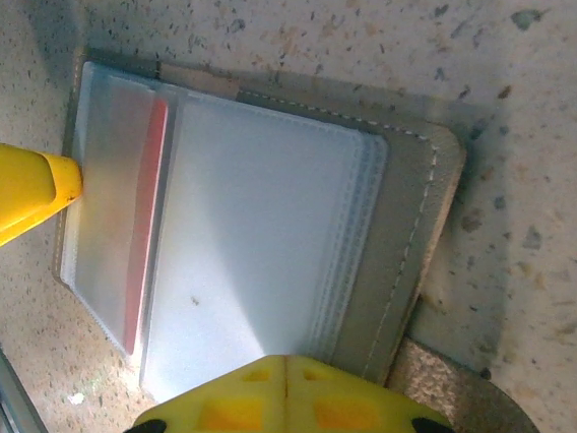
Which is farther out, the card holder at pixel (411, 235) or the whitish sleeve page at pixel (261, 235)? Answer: The whitish sleeve page is further away.
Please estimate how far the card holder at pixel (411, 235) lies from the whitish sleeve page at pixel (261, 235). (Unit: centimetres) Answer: Straight line: 3.7 cm.
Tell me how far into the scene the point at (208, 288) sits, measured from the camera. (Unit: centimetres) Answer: The camera is 11.0 cm from the point at (208, 288).
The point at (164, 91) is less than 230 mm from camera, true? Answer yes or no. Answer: yes
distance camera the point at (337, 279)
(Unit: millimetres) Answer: Looks like 84 mm.
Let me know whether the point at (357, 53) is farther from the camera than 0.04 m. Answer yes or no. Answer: yes
